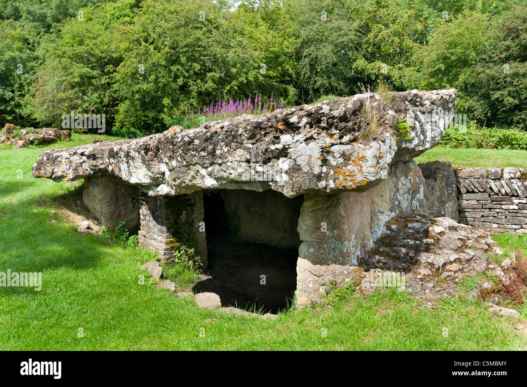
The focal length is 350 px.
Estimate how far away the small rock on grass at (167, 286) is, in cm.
641.0
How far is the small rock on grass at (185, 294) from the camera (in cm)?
614.5
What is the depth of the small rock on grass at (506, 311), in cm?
392.2
